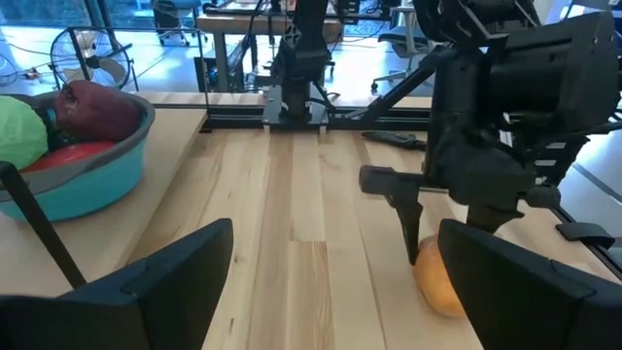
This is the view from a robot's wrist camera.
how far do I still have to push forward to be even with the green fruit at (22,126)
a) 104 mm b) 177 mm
b
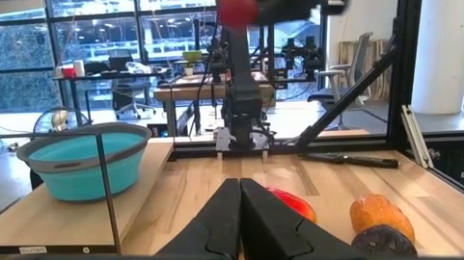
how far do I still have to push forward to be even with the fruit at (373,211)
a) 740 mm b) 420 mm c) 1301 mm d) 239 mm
d
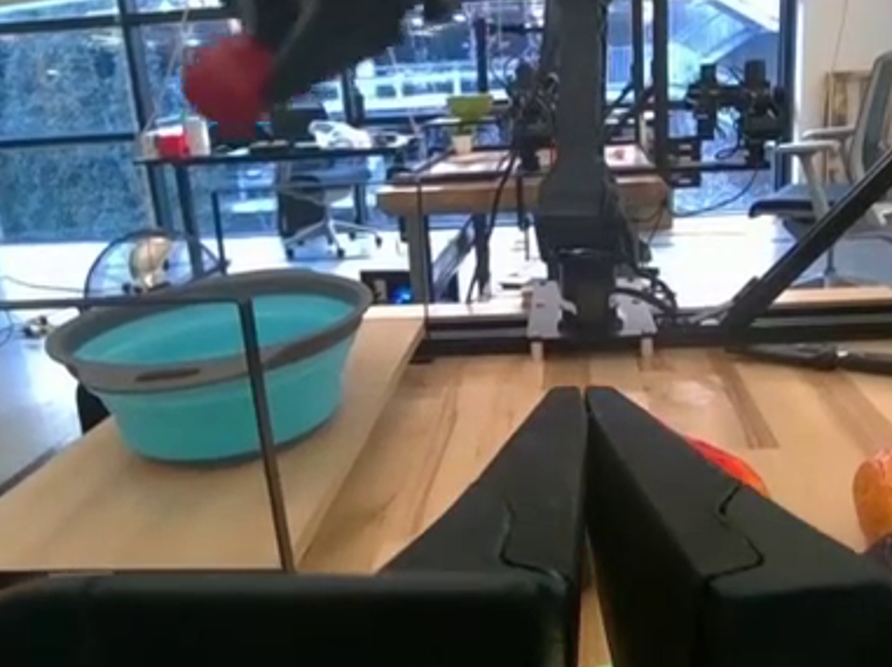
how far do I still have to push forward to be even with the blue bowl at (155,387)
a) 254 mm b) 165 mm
a
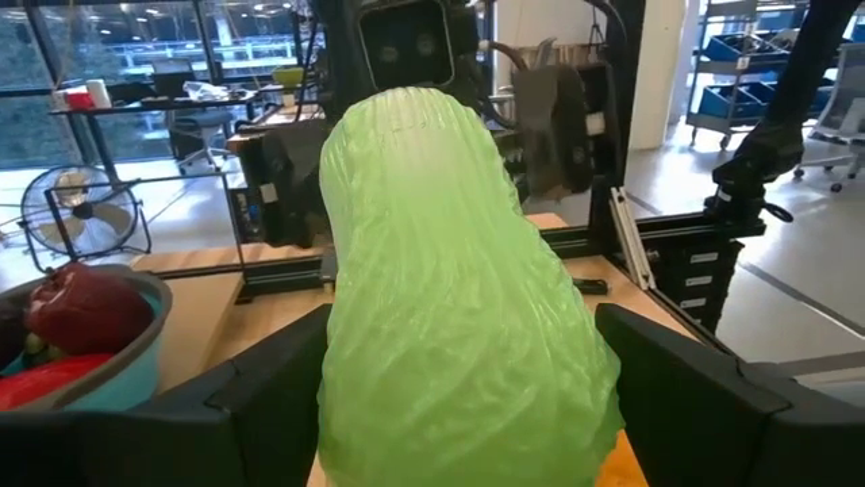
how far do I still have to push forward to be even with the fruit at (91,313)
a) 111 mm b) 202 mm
b
